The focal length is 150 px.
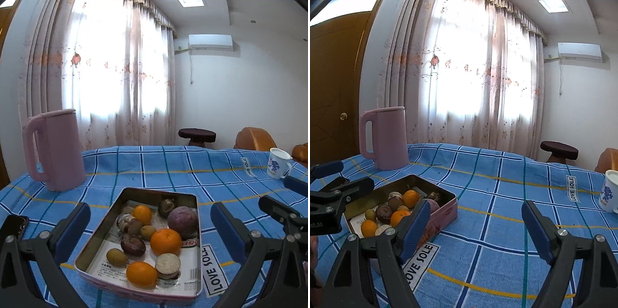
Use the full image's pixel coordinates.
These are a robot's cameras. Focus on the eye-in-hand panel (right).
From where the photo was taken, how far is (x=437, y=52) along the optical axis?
0.987 meters

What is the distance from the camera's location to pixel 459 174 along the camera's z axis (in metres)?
0.442

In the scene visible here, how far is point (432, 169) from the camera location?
0.475m

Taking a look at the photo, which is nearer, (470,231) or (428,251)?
(428,251)

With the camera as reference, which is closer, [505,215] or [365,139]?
[505,215]

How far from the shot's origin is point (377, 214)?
21.6cm

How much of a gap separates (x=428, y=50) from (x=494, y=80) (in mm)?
760

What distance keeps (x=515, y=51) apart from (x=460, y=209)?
2.040 m

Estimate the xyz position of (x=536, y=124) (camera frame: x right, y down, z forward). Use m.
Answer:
(1.157, -0.492, 2.128)

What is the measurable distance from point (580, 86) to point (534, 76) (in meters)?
0.828

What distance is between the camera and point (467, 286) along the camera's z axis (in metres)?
0.128

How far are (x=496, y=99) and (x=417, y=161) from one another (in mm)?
1289

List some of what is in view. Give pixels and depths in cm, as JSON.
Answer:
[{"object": "tin", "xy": [447, 208], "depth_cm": 23.9}]

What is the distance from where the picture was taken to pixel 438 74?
106.5 cm

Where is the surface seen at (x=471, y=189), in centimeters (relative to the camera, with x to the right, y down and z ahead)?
(2.0, 9.2, 36.7)

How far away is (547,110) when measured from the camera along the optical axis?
2184 mm

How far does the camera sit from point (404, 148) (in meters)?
0.500

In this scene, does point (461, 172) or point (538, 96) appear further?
point (538, 96)
